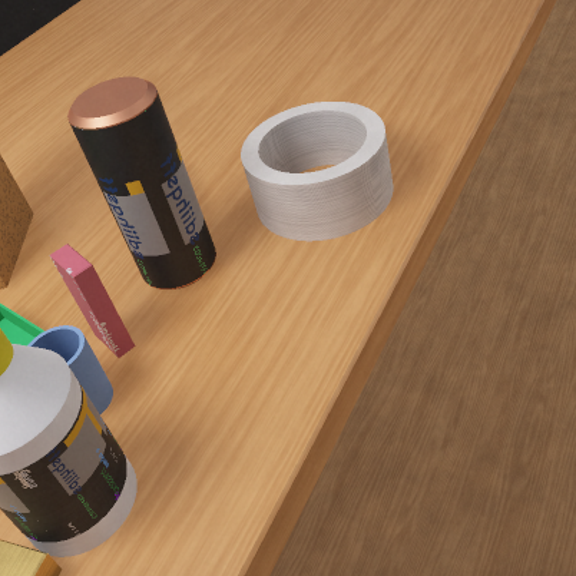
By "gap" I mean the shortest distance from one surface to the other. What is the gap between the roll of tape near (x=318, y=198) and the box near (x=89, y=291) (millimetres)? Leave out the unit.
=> 124
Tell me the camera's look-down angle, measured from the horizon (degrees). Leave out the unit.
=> 43
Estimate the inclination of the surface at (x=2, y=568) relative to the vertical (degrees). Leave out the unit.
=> 90
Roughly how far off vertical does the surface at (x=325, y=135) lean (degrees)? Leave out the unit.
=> 0
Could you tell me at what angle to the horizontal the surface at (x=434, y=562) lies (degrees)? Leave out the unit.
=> 0
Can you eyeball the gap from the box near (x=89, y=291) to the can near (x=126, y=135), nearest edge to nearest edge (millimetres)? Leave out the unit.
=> 36
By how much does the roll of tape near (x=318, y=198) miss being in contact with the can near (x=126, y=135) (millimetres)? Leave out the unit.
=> 39
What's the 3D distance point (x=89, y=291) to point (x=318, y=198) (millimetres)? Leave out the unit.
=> 154
